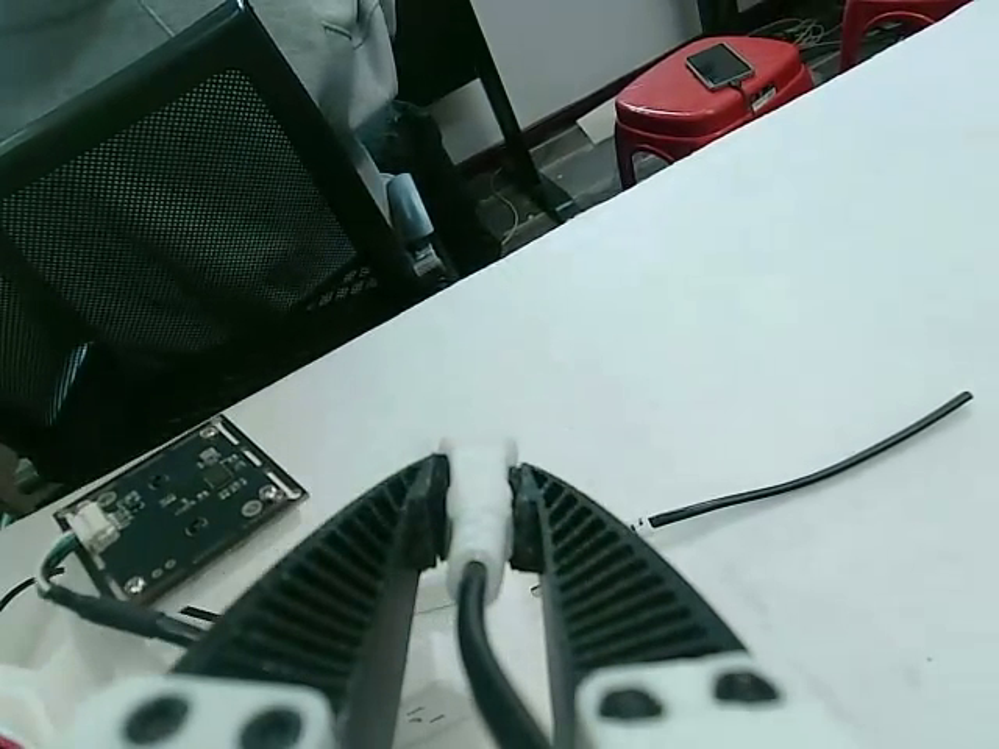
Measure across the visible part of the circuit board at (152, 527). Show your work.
True span ≈ 10.8 cm
Endpoints: (86, 568), (267, 457)
Span in the image = √((267 − 86)² + (568 − 457)²) = 212 px
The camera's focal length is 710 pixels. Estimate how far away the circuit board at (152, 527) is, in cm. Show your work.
Depth = focal length × true span / span in the image = 710 × 10.8 / 212 = 36.2 cm
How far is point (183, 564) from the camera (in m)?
0.348
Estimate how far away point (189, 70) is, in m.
0.422
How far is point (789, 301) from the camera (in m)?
0.326
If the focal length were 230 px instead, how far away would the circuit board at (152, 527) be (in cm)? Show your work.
Depth = focal length × true span / span in the image = 230 × 10.8 / 212 = 11.7 cm
